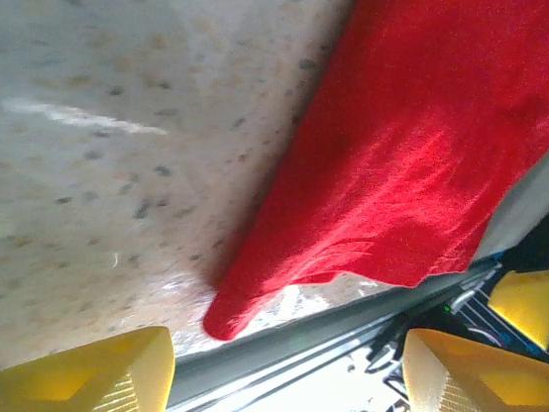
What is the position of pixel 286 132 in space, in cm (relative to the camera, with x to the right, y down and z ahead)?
(0.3, -1.8, 9.5)

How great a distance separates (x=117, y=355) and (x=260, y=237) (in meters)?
0.05

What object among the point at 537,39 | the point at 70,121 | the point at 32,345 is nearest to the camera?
the point at 70,121

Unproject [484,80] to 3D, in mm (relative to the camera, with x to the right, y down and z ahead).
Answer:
(63, -38, 114)

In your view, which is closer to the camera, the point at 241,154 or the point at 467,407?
the point at 467,407

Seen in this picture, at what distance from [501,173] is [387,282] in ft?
0.22

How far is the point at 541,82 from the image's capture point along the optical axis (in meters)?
0.14

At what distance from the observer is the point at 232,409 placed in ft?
0.76

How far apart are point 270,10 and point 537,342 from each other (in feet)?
1.01

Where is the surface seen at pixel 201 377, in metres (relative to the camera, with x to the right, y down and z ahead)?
(-0.032, 0.075, 0.169)

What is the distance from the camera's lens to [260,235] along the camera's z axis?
10.7 centimetres

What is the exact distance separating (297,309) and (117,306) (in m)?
0.10

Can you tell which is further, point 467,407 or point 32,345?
point 32,345

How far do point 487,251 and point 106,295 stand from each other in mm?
463

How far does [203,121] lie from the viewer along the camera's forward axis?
0.08 metres

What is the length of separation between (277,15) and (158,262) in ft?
0.21

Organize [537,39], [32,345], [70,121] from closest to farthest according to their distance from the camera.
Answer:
[70,121] < [32,345] < [537,39]

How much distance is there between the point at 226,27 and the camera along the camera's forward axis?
67mm

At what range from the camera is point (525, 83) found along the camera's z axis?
0.450 feet

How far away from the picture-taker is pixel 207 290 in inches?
4.82

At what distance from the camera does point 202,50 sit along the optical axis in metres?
0.07

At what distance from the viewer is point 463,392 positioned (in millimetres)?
63

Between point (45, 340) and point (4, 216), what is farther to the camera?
point (45, 340)
